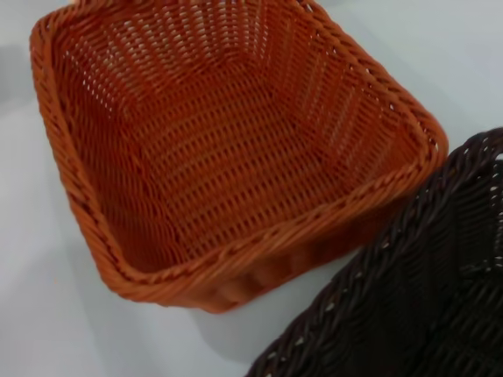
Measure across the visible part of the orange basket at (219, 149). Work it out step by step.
Real size: about 20.9 cm
Opposite edges: (66, 193), (372, 59)
Size in pixels = sqrt((372 - 66)^2 + (193 - 59)^2) = 334 px
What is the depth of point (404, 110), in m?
0.32
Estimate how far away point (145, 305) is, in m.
0.36
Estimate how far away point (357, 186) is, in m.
0.37
